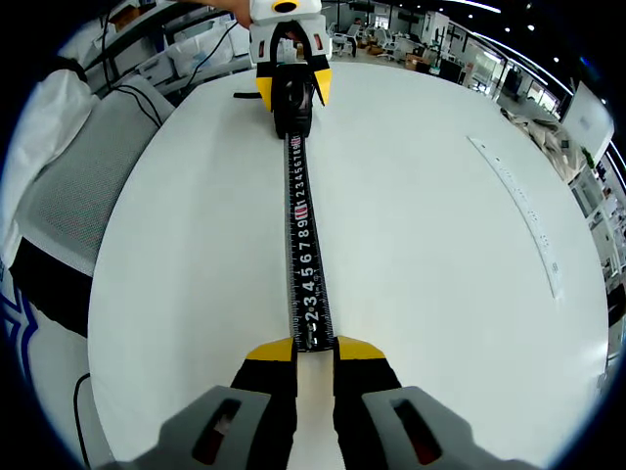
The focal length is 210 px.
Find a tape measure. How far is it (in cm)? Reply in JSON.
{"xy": [311, 325], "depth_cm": 11.8}
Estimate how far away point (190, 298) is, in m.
0.140
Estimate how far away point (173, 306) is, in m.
0.136
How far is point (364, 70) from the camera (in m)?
0.410
